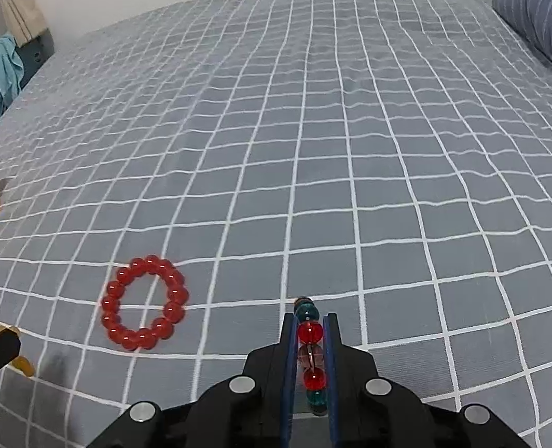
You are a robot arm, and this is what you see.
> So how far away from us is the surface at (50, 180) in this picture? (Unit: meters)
Approximately 0.364 meters.
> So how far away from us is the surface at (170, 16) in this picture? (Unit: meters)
Approximately 0.725 meters.
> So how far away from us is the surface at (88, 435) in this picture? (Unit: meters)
Approximately 0.146 meters.
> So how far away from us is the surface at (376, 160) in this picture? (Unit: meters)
Approximately 0.282 meters.
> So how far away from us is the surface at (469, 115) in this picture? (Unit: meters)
Approximately 0.325 meters.
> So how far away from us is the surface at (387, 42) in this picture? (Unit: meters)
Approximately 0.498 meters.
